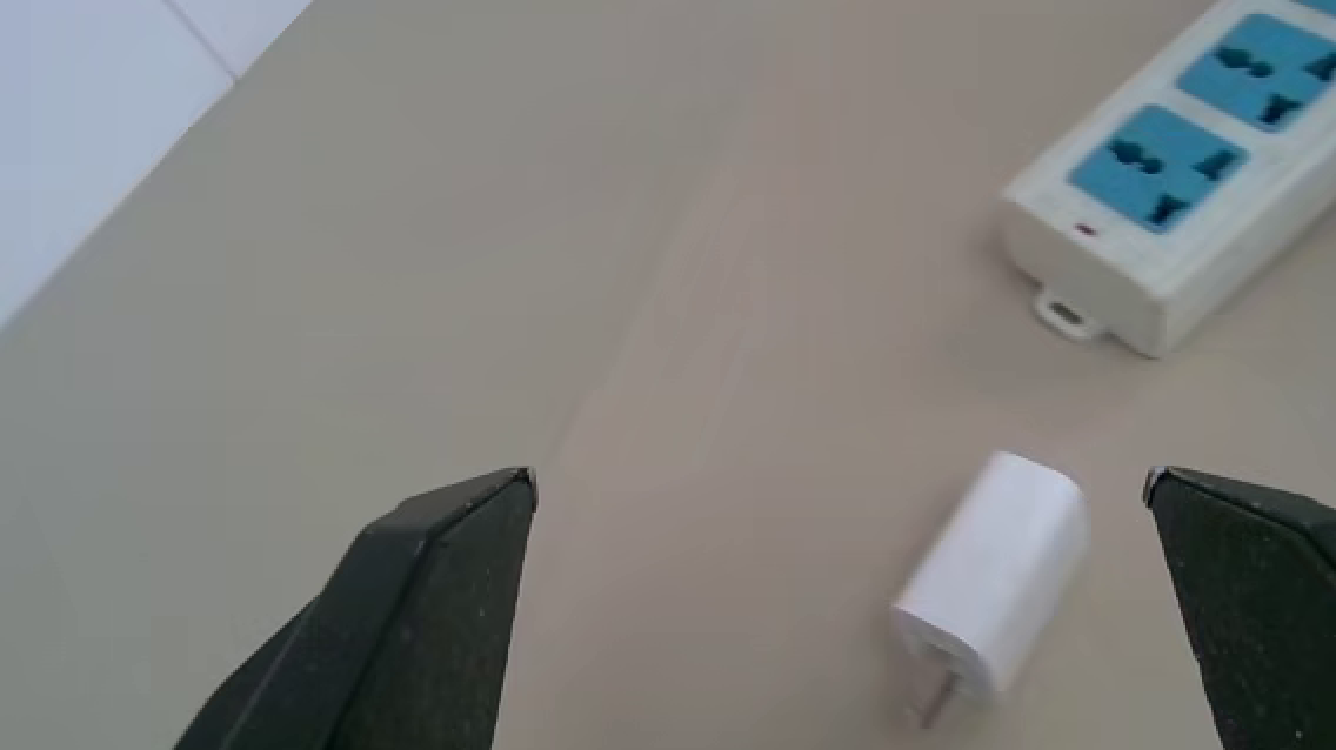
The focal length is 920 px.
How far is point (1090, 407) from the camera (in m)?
0.251
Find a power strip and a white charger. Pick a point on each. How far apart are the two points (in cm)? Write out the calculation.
Power strip: pixel (1308, 74), depth ~ 24.8 cm
White charger: pixel (984, 591), depth ~ 19.3 cm
Difference in the image plane ~ 16.9 cm
Depth difference = 24.8 - 19.3 = 5.5 cm
Total distance = sqrt(difference in the image plane**2 + depth difference**2) = sqrt(16.9**2 + 5.5**2) = 17.8 cm
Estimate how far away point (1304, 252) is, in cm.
25.6
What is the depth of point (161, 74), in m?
0.528
